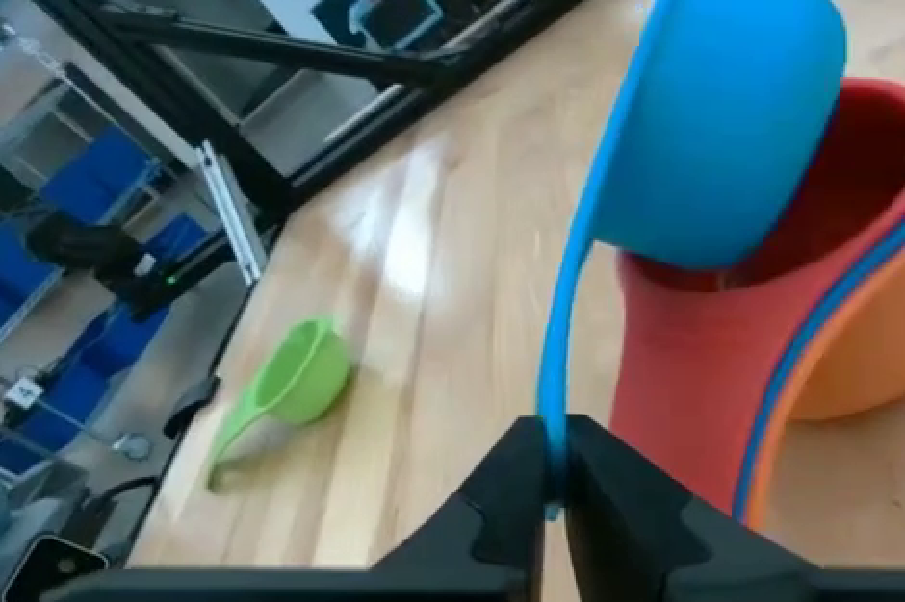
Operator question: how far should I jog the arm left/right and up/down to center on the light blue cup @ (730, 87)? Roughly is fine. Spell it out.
Three centimetres right / six centimetres up.
